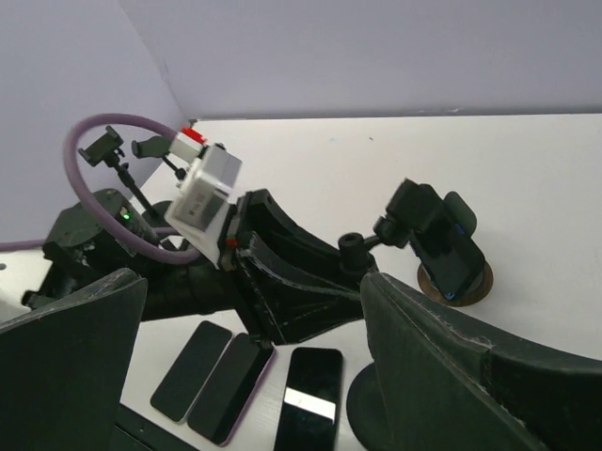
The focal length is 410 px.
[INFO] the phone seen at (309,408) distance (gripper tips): 41 centimeters
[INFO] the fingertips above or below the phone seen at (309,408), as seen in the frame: above
